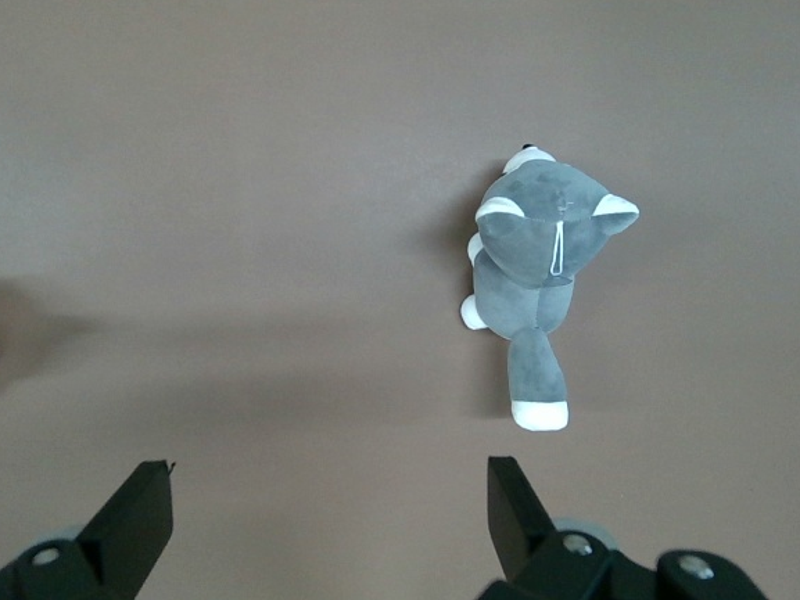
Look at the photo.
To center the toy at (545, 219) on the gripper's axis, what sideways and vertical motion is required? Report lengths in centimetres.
16.7 cm right; 6.9 cm up
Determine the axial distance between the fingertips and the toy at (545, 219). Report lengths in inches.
~11.8 in
